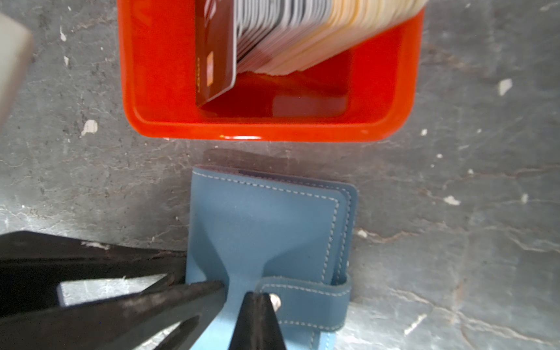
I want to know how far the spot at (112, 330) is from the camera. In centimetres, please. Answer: 6.0 cm.
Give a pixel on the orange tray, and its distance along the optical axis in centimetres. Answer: (142, 12), 7.7 cm
